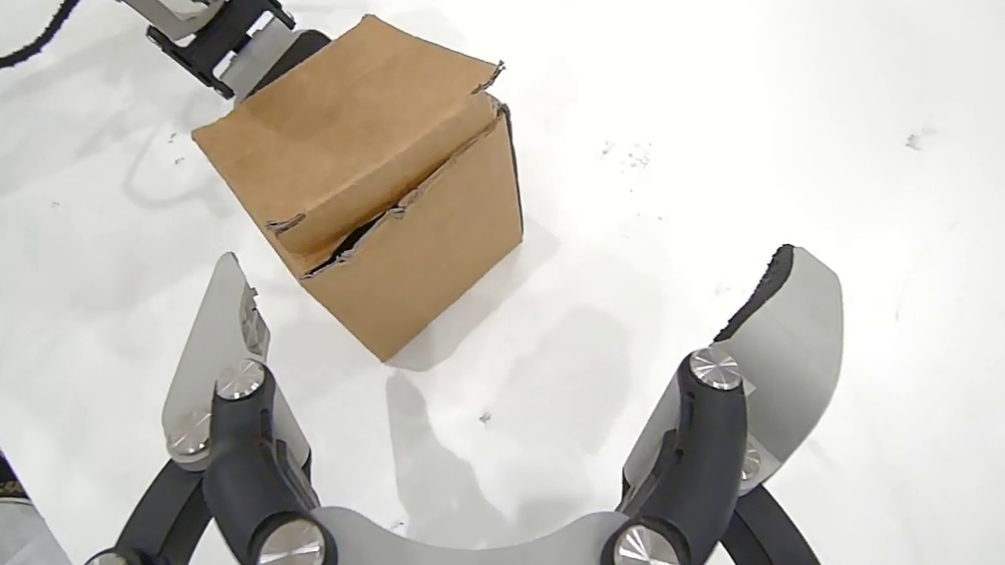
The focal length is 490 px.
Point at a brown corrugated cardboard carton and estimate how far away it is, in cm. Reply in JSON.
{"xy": [373, 167], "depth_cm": 13.1}
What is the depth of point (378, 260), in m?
0.156
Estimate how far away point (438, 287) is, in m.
0.193
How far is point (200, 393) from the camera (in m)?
0.089
